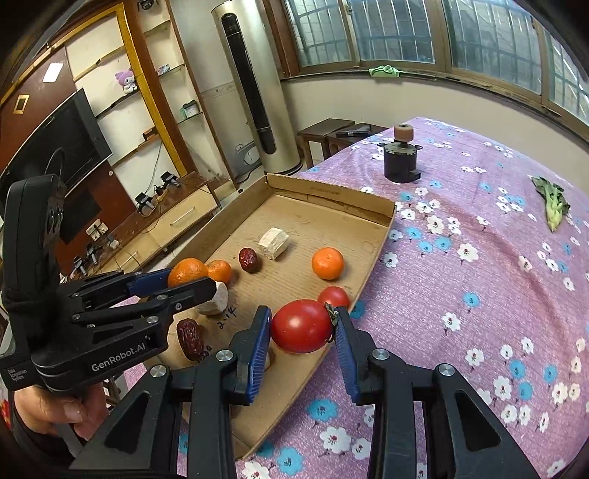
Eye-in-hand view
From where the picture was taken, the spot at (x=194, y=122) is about 1547 millimetres away.
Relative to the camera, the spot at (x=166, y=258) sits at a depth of 1586 millimetres.
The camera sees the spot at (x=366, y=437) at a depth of 128 millimetres.
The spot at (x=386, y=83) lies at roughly 1031 millimetres from the camera.
